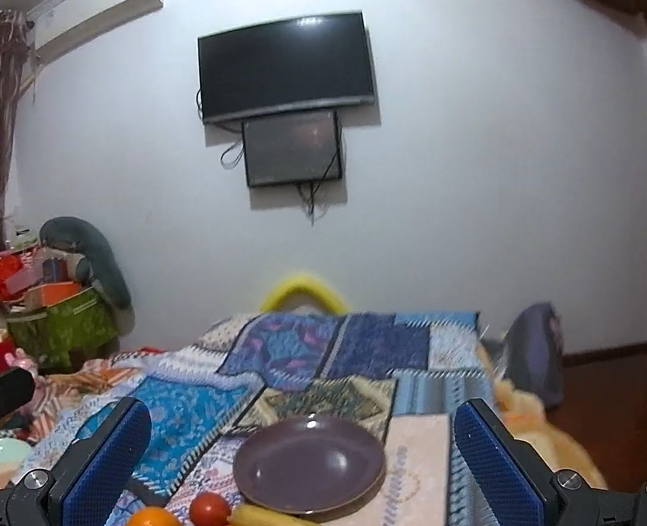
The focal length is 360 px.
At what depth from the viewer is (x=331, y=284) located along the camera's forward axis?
158.6cm

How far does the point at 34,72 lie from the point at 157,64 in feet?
3.25

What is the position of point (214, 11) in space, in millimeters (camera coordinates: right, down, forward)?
(-489, -1230, 1371)

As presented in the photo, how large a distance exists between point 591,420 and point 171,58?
2.52 meters

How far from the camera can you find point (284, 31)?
4.312ft

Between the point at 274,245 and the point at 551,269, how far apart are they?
51.53 inches

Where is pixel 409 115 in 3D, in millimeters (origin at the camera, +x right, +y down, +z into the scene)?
(367, -631, 1415)

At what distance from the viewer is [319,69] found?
1.34 meters

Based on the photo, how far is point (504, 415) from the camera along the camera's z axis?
1.539 feet

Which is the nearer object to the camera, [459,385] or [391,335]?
[459,385]

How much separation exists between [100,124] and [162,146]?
431 mm

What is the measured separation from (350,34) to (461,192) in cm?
81.8

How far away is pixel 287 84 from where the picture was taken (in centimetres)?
136.0

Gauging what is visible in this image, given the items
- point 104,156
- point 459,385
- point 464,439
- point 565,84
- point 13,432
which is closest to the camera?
point 464,439

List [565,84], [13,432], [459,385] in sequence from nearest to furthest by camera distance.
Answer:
[459,385]
[13,432]
[565,84]

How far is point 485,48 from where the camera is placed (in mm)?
1311

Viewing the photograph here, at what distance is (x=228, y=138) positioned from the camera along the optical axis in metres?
1.50

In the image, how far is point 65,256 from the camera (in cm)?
143.1

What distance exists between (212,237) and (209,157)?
0.36 metres

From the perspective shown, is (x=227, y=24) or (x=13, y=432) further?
(x=227, y=24)

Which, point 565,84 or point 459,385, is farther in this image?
point 565,84

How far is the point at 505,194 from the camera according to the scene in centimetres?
143.8

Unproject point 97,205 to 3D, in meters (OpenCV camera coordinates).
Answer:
(-1.159, -0.331, 1.594)
